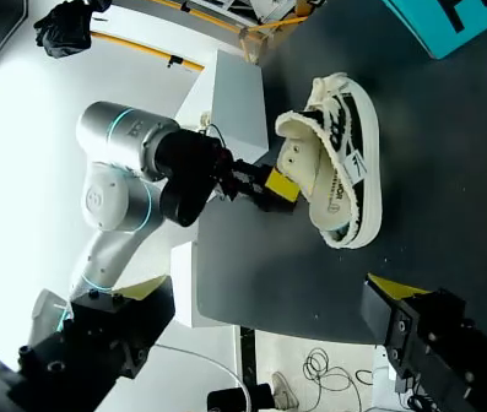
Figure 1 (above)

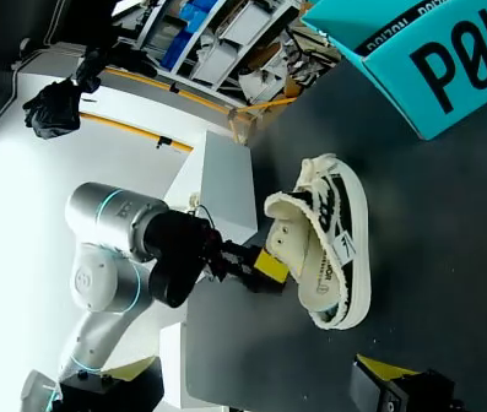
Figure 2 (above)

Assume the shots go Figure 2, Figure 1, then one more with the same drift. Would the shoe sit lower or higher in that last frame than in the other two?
higher
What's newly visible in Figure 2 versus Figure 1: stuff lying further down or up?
up
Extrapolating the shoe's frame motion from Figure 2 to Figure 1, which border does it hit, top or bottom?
top
